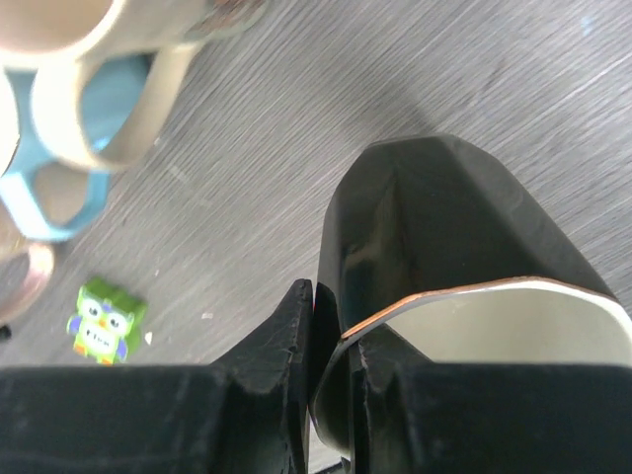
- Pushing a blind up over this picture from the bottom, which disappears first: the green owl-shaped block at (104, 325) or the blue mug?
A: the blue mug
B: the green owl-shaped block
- B
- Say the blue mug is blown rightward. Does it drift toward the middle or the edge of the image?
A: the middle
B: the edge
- A
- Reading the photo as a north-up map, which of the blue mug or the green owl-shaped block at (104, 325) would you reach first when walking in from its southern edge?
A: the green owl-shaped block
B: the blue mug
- A
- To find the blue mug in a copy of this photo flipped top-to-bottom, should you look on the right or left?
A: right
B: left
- B
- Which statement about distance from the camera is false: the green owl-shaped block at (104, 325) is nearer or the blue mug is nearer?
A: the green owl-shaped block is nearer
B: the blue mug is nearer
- A
